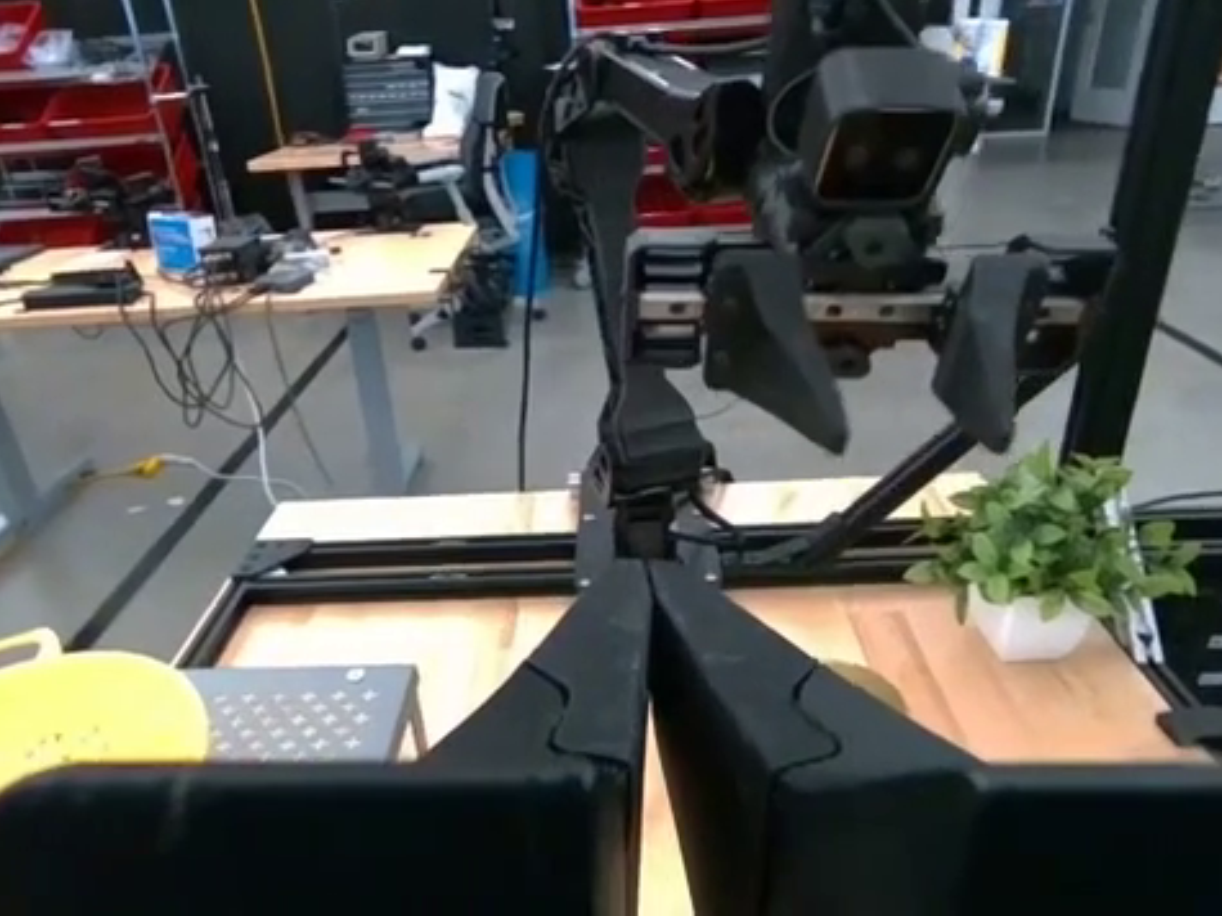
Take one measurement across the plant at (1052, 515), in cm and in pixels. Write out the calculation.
True size ≈ 11.5 cm
Endpoints: (1052, 451), (1052, 618)
Size in pixels = 618 − 451 = 167 px
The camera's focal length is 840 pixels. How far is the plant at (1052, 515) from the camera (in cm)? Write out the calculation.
Depth = focal length × true size / size in pixels = 840 × 11.5 / 167 = 57.8 cm
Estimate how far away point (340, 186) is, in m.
4.310
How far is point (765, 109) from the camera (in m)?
0.392
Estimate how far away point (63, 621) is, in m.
2.170
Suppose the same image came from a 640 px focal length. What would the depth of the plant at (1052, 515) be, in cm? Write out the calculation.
Depth = focal length × true size / size in pixels = 640 × 11.5 / 167 = 44.1 cm
